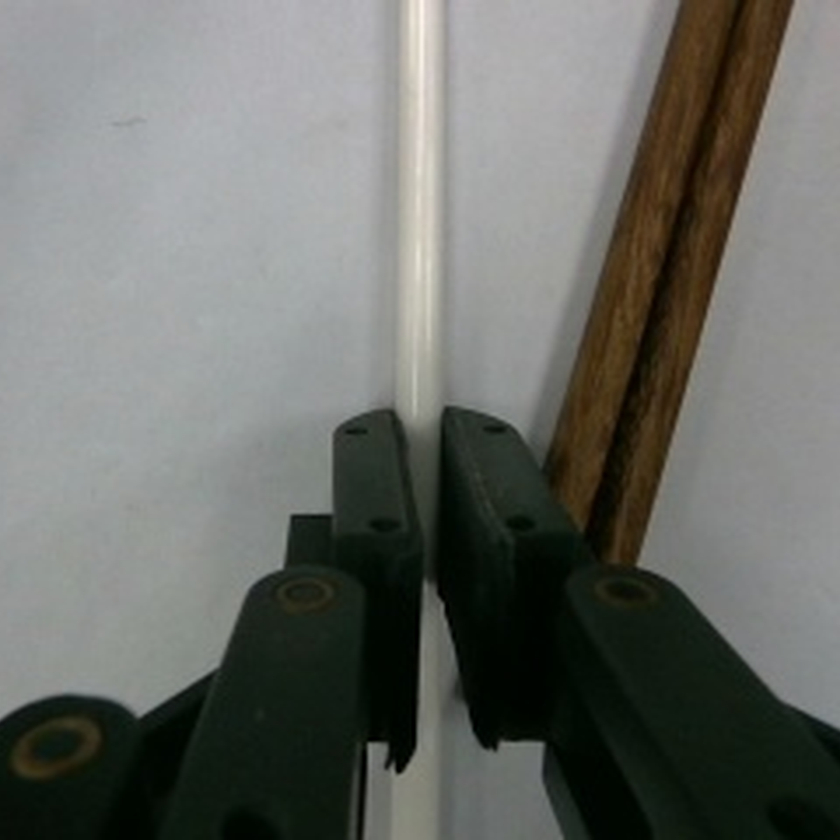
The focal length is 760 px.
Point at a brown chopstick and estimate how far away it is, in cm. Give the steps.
Position in the image: (642, 334)
Edges: (608, 256), (713, 285)
Span in pixels = √((713 - 608)² + (285 - 256)²) = 109 px
True span ≈ 1.5 cm
Depth = focal length × true span / span in pixels = 760 × 1.5 / 109 = 10.5 cm
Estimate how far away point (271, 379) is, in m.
0.11
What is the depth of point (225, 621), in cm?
11.2
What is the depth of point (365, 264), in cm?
10.5
